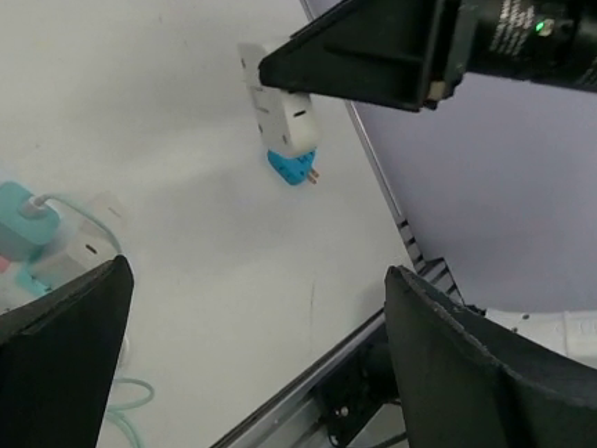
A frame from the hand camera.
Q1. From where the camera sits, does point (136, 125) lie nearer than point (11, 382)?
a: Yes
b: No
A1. b: No

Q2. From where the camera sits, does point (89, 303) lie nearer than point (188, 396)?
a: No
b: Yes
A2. b: Yes

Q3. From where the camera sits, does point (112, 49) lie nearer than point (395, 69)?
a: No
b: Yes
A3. a: No

